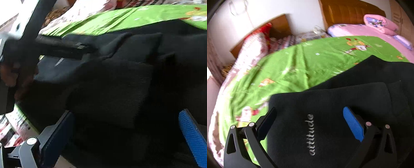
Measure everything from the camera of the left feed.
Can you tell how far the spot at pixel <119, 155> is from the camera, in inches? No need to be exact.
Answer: 5 in
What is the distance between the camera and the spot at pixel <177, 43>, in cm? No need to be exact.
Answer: 19 cm
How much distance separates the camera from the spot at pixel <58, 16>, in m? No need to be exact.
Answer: 1.86 m
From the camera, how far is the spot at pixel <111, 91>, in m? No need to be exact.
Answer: 0.14 m
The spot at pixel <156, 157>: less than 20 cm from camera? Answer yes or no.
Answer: yes
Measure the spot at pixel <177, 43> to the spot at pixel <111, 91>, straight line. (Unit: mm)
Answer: 140 mm
